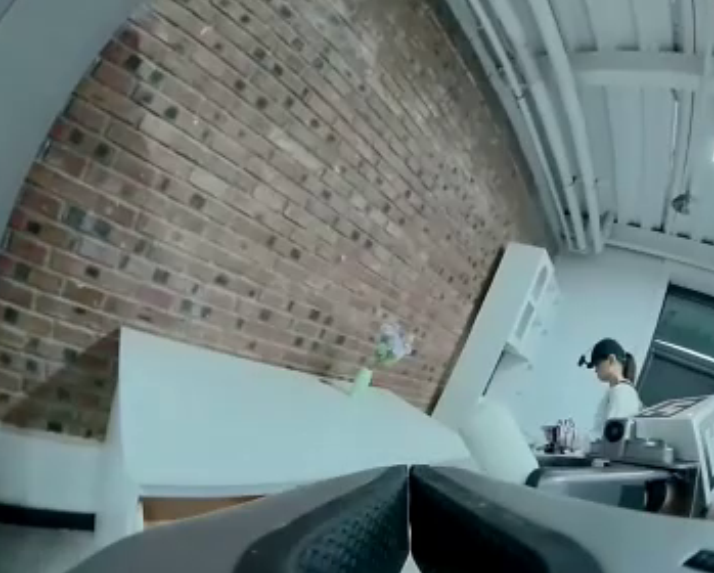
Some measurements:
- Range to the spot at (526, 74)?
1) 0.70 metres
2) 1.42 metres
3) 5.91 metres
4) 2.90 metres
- 2
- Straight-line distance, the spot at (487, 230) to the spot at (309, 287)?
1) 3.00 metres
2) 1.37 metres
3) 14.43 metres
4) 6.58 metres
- 2
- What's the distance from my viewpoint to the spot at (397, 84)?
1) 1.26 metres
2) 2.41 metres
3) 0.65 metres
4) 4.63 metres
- 1
